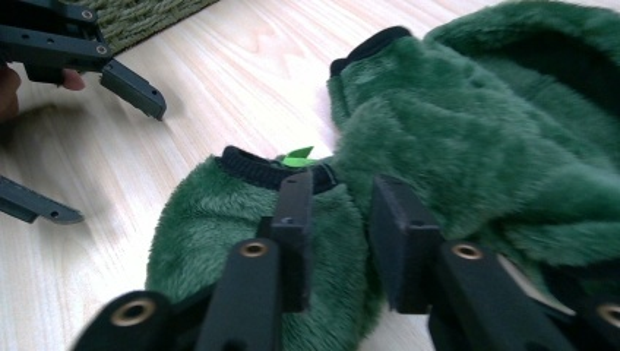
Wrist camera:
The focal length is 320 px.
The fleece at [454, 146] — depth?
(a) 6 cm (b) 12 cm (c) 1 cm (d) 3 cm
b
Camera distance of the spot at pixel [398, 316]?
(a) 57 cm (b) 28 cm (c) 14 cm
c
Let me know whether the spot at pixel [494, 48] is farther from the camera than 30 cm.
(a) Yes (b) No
b
